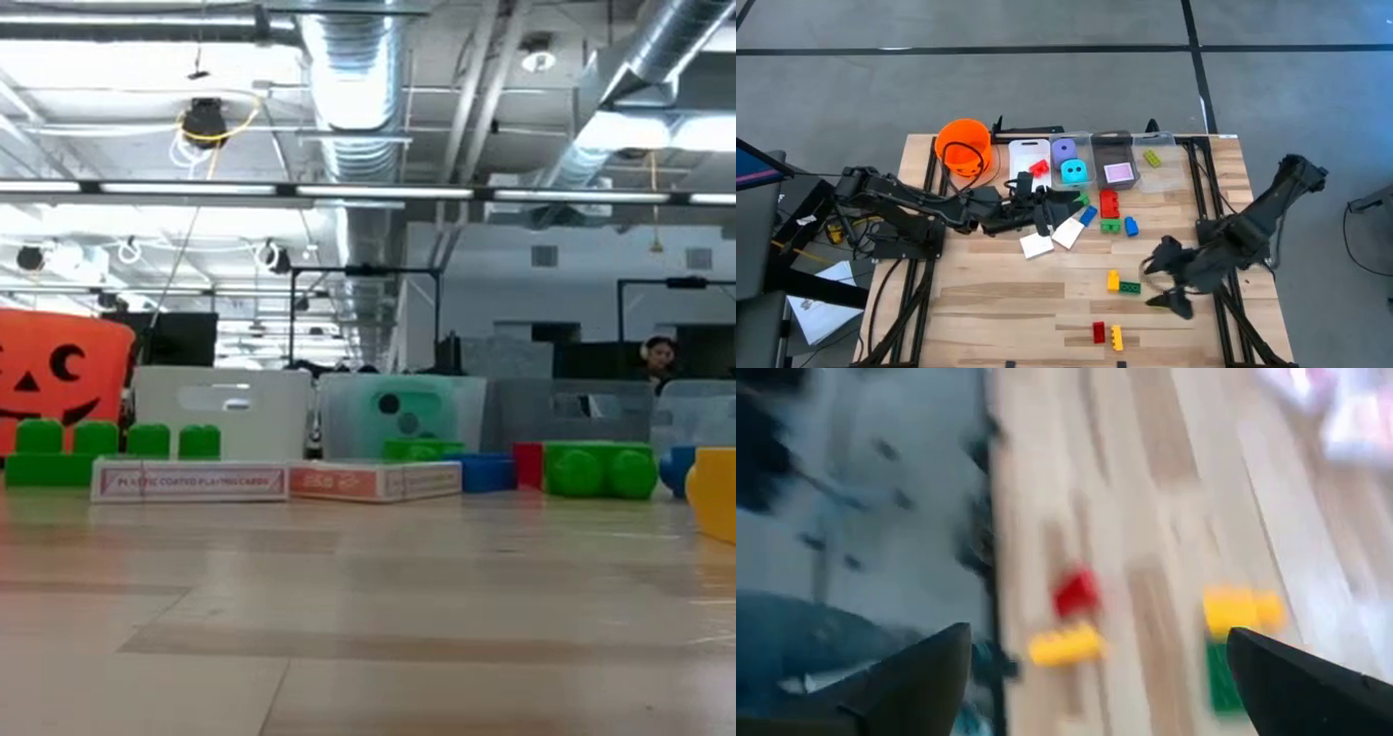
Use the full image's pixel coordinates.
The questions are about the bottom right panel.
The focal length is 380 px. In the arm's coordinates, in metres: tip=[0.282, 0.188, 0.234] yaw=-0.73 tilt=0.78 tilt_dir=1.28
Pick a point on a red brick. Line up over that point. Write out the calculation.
Red brick: at (1075, 589)
Spot straight below the gripper: (1190, 683)
Gap right in the picture: about -0.098 m
Gap up in the picture: about 0.092 m
Picture right, in the arm's axes = (cos(yaw), sin(yaw)) = (cos(-0.73), sin(-0.73)) = (0.745, -0.667)
Picture up, in the arm's axes = (-sin(yaw), cos(yaw)) = (0.667, 0.745)
Move = gap right * picture right + gap up * picture up = -0.098 * (0.745, -0.667) + 0.092 * (0.667, 0.745) = (-0.012, 0.134) m
New position = tip + move = (0.282, 0.188) + (-0.012, 0.134) = (0.270, 0.322) m
Length of the move = sqrt((-0.012)^2 + 0.134^2) = 0.135 m
Lined up to begin with (within 0.02 m)? 0.135 >= 0.02, so no
